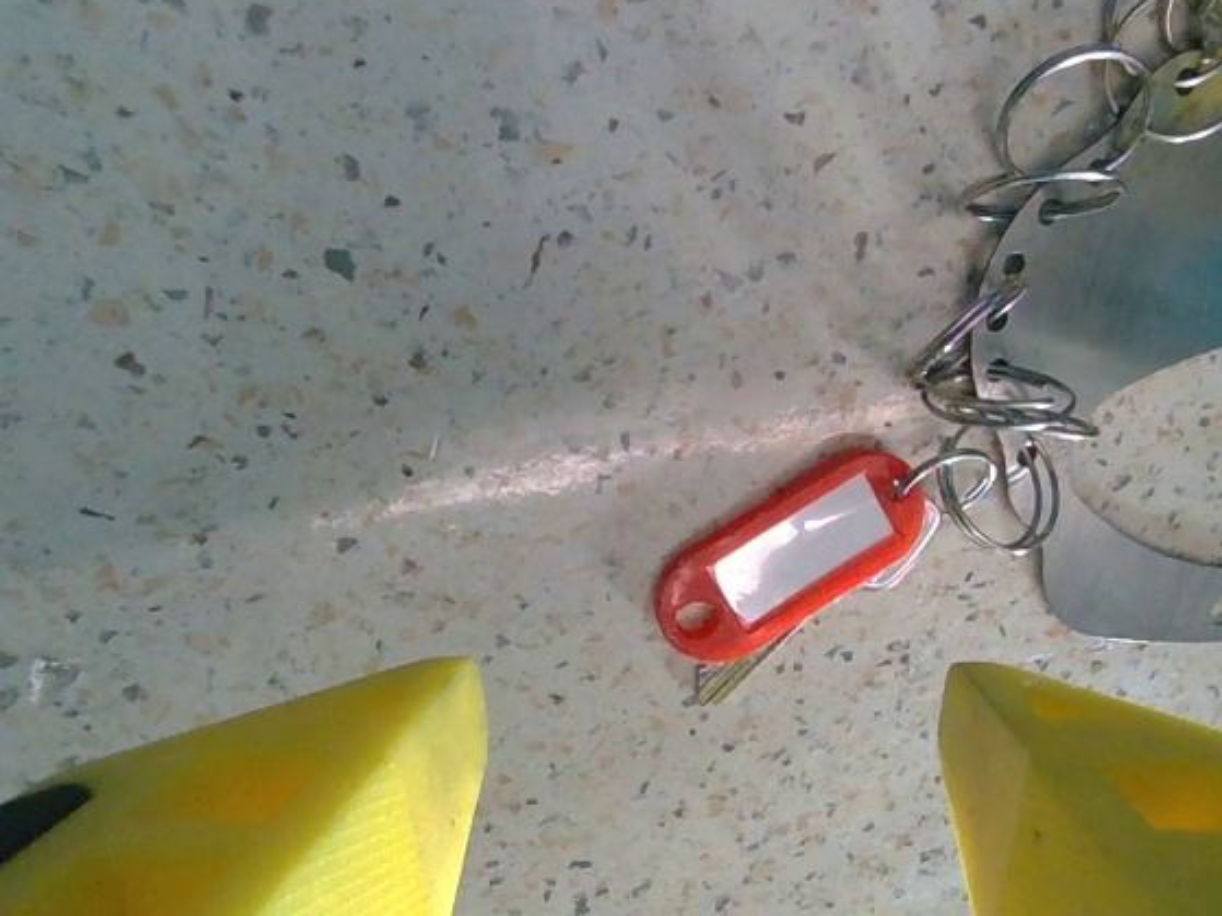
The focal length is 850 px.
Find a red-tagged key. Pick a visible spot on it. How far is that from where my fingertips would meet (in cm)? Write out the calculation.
Where the fingertips would meet: pixel (711, 702), depth ≈ 9.3 cm
Red-tagged key: pixel (847, 521), depth ≈ 14.0 cm
Forward = object depth − fingertip depth = 14.0 − 9.3 = 4.7 cm
Right of the fingertips ≈ 2.3 cm
Down from the fingertips ≈ -1.3 cm
Total distance = √(forward² + right² + down²) = √(4.7² + 2.3² + (-1.3)²) = 5.4 cm
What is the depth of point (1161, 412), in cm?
16.0
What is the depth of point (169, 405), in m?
0.106
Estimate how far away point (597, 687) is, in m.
0.141
